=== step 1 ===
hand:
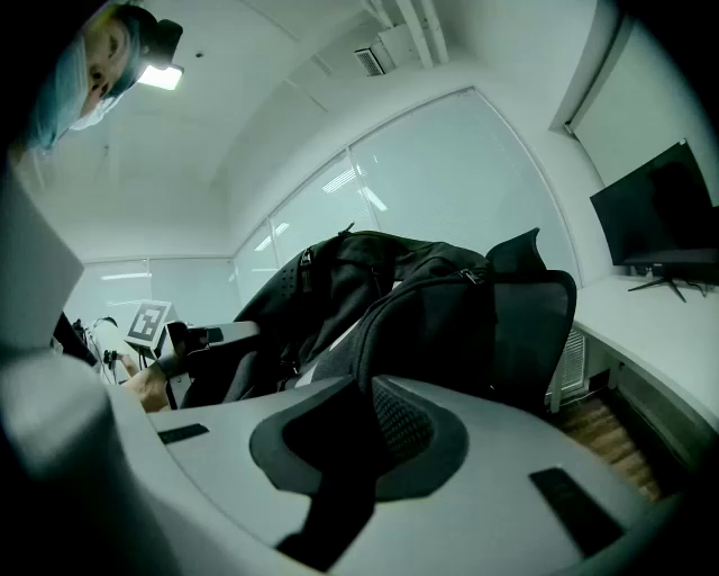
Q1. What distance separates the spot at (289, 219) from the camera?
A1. 1.68 m

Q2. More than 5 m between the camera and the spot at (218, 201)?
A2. no

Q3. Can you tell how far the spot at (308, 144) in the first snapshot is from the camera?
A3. 1.47 m

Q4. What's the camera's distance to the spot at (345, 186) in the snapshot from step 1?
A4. 1.33 m

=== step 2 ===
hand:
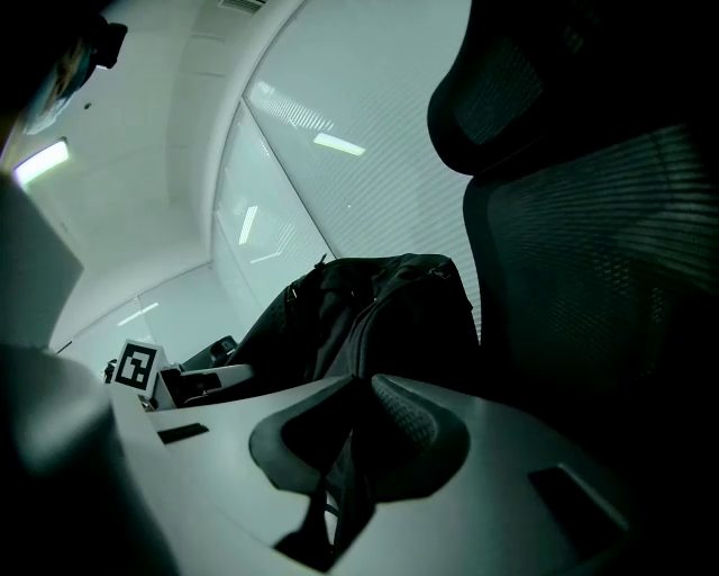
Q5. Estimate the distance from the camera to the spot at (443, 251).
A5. 0.49 m

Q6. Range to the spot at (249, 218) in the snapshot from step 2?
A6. 1.03 m

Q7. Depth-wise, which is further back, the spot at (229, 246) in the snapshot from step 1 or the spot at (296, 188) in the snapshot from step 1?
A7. the spot at (229, 246) in the snapshot from step 1

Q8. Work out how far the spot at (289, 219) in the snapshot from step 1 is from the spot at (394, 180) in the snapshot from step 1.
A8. 1.17 m

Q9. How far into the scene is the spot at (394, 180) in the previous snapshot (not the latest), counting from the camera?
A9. 1.13 m

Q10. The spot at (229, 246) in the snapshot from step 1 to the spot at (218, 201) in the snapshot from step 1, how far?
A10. 0.89 m

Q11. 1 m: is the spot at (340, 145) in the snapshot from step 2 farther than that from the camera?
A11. no

